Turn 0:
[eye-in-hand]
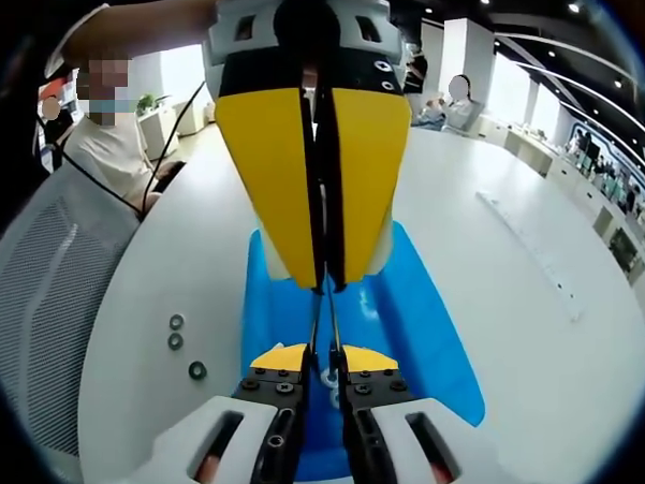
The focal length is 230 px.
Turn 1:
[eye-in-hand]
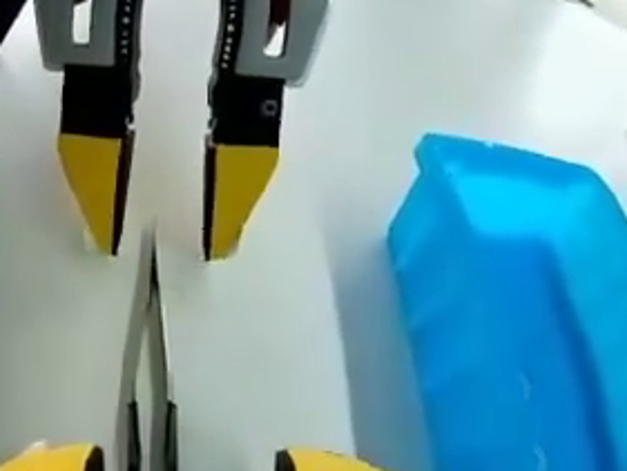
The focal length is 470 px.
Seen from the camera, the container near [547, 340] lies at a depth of 20.3 centimeters.
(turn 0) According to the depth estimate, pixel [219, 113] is 4.5 centimeters from the camera.
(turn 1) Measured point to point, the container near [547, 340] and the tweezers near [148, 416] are 17.9 centimeters apart.
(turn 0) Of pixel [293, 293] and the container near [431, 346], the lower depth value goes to the container near [431, 346].
